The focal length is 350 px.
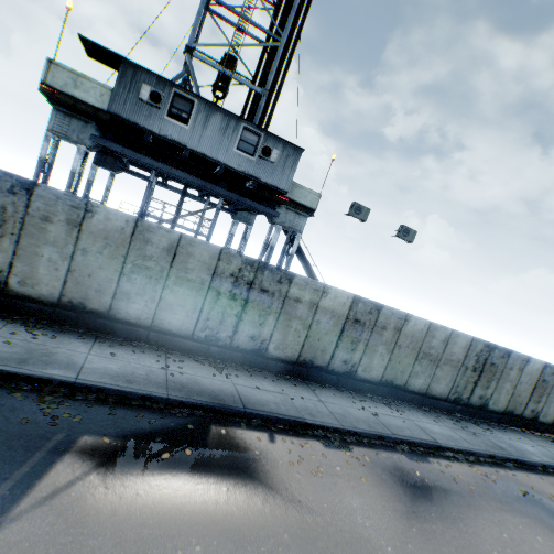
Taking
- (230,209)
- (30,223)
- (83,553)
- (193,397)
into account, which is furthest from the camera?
(230,209)

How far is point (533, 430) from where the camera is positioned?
1667 centimetres

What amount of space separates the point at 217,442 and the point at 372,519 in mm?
3296

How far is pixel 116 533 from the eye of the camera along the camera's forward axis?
14.2 feet

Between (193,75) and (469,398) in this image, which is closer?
(469,398)

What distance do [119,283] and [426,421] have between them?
1139 centimetres

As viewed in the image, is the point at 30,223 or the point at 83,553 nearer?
the point at 83,553

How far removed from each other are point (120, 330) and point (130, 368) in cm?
190

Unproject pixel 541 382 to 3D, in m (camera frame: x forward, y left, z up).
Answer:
(16.26, -12.52, -5.04)

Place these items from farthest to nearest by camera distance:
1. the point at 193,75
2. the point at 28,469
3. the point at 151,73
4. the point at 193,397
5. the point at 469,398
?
the point at 193,75, the point at 469,398, the point at 151,73, the point at 193,397, the point at 28,469

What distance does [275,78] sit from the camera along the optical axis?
18702mm

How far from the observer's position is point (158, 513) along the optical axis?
15.9 ft

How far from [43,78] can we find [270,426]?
12.6 metres

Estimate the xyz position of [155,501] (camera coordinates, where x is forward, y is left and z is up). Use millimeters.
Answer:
(5027, 1776, -3306)

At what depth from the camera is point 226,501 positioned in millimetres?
5504

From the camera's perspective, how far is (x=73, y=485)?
483cm

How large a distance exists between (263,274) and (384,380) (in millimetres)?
6511

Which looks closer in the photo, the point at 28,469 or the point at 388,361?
the point at 28,469

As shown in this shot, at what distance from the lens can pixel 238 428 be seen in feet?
25.7

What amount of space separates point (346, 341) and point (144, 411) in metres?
7.42

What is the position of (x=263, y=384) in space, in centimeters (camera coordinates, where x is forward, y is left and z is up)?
(1045, 39, -327)

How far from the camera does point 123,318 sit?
10029 millimetres

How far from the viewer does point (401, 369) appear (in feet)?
44.3
